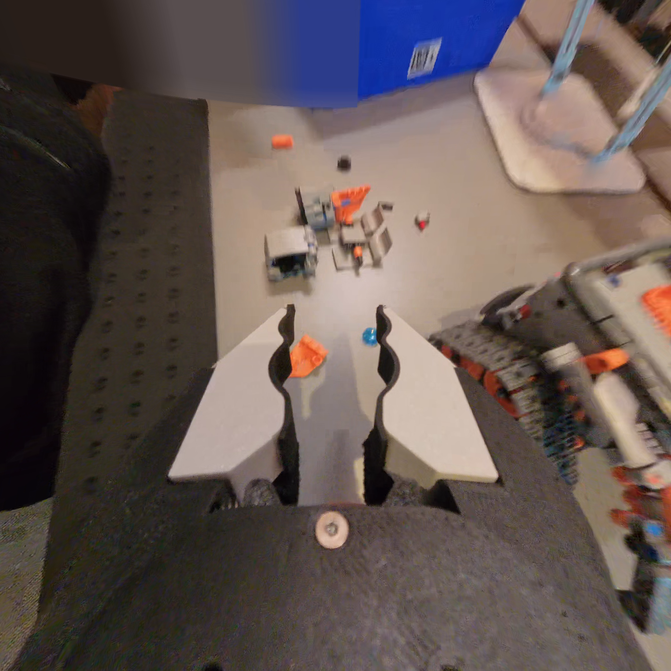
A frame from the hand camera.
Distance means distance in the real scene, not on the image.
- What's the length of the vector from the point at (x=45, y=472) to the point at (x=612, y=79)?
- 83.4 centimeters
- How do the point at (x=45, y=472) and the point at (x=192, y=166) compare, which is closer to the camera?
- the point at (x=45, y=472)
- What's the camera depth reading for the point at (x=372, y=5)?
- 27.4 centimeters
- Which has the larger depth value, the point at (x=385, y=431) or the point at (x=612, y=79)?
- the point at (x=612, y=79)
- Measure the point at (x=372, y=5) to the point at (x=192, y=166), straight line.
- 23.6 centimeters
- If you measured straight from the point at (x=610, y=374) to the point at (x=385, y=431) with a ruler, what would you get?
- 12.4 centimeters
